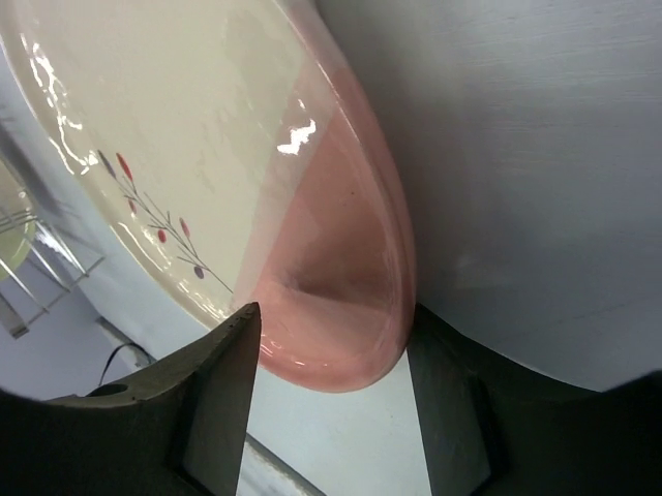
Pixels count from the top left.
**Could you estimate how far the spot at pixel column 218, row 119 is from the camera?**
0.138 m.

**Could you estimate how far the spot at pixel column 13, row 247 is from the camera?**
0.441 m.

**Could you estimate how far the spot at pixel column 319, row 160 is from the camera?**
0.116 m.

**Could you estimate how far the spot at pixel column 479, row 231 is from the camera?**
0.111 m.

